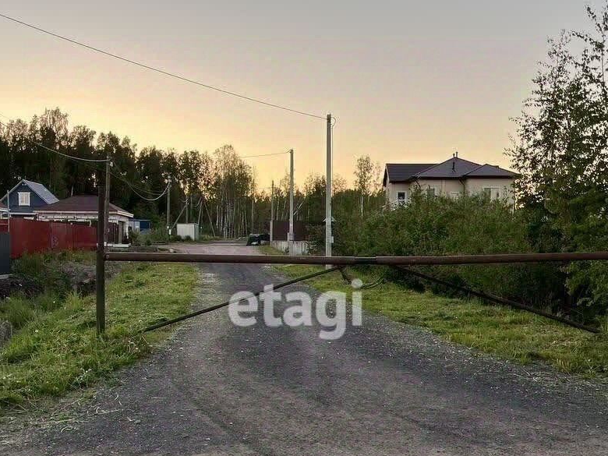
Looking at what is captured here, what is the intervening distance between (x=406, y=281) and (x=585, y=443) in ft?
46.7

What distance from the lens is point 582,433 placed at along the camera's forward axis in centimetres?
456

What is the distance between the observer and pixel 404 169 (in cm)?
6269

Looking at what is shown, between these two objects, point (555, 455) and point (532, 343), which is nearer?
point (555, 455)

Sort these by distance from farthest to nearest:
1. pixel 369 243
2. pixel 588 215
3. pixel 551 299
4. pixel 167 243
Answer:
pixel 167 243, pixel 369 243, pixel 551 299, pixel 588 215

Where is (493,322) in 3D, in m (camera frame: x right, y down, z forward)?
(3.02, 1.50, 9.99)

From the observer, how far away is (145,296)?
530 inches

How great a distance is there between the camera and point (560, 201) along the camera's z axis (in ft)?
28.6

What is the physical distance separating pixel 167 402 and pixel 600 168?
653 cm

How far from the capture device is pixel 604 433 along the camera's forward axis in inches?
180

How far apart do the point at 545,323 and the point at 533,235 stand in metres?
5.18

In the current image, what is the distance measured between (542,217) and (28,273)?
1880 centimetres

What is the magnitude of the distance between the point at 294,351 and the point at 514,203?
421 inches

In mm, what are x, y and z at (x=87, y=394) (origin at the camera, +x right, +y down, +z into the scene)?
(-1911, 1473, 5520)

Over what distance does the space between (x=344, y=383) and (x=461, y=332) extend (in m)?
3.52

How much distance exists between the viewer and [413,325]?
990 centimetres

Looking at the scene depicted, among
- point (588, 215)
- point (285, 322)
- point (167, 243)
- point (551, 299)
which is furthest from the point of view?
point (167, 243)

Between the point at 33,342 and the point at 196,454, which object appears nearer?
the point at 196,454

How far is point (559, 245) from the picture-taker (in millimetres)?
13970

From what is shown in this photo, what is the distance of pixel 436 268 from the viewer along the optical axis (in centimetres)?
1674

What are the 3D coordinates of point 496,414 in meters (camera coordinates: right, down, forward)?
(1.52, 1.47, 5.00)

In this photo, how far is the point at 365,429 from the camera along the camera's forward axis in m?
4.58

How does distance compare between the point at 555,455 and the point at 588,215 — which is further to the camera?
the point at 588,215
